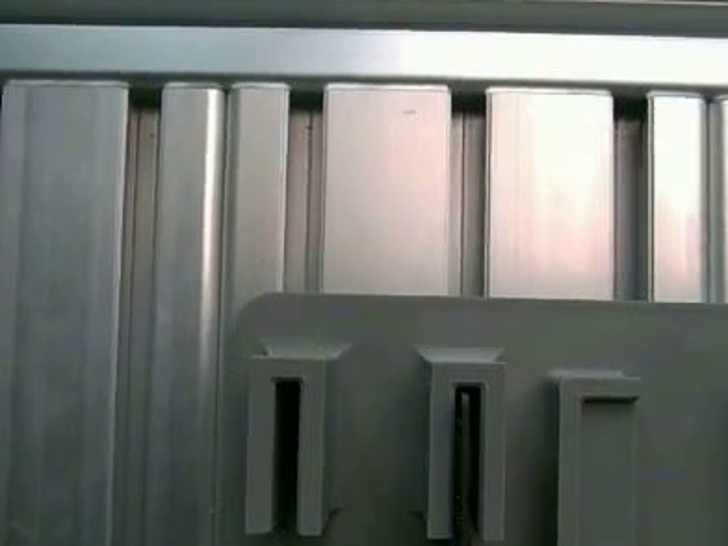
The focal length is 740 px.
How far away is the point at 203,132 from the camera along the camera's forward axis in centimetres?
18.2

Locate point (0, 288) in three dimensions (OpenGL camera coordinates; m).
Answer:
(-0.087, -0.004, -0.179)

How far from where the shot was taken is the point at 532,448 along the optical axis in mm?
165

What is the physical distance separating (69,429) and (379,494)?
0.07m

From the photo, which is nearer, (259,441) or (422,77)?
(259,441)

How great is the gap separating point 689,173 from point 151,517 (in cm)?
15.4

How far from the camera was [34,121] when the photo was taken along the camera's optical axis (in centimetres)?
18.3

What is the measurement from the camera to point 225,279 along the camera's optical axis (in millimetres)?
178

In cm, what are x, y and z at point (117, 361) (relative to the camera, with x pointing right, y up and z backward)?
(-5.9, -2.1, -17.6)

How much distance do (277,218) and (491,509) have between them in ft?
0.28

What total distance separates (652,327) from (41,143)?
0.15 m

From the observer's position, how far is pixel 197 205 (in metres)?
0.18

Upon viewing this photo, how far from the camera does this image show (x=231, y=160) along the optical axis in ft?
0.59

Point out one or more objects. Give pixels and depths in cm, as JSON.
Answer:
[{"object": "ram", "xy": [459, 480], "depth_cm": 14.9}]

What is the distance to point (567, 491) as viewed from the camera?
6.10 inches

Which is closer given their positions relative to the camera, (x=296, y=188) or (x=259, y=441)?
(x=259, y=441)

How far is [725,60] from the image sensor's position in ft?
0.59

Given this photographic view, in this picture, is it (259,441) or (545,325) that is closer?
(259,441)
